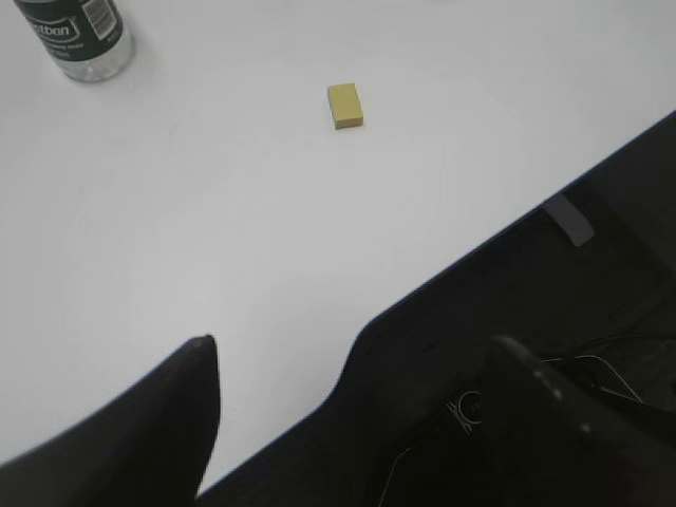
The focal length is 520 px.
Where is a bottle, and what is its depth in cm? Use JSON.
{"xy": [86, 36], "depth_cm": 35.8}
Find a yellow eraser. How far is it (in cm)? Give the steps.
Position in the image: (343, 99)
Edges: (332, 108), (360, 102)
Size in pixels = sqrt((360 - 332)^2 + (108 - 102)^2) = 29 px
Actual size: about 2.1 cm
Distance = focal length * actual size / size in pixels = 520 * 2.1 / 29 = 37.7 cm
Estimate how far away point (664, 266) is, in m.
1.049
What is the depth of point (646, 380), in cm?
92.7
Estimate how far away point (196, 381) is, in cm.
10.4
